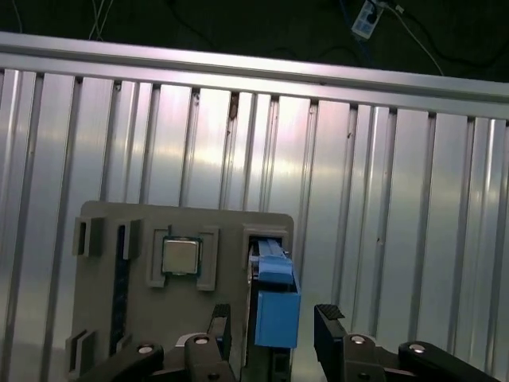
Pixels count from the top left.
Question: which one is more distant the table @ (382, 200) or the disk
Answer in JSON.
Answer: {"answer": "table"}

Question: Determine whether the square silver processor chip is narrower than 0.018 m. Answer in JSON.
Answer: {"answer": false}

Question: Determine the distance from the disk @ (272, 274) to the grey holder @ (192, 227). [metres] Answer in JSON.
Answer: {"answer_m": 0.166}

